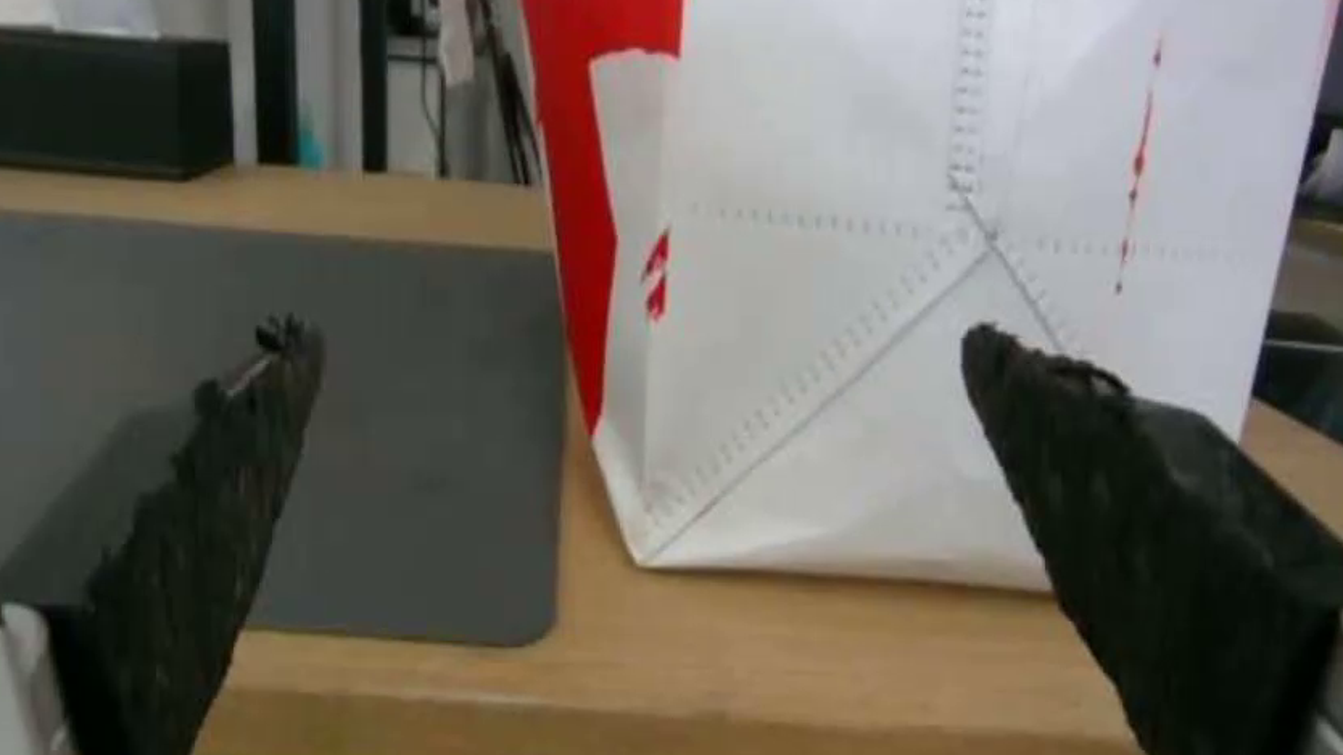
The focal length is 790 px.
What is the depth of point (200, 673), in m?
0.094
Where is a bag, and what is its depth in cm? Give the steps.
Position in the image: (917, 55)
Edge pixels: (548, 178), (1295, 178)
Size in pixels = 1295 - 548 = 747 px
Real size ~ 24.3 cm
Distance from the camera = focal length * real size / size in pixels = 790 * 24.3 / 747 = 25.7 cm
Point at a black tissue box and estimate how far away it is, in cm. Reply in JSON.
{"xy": [84, 103], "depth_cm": 73.4}
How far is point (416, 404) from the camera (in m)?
0.370
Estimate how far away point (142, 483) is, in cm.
8.8
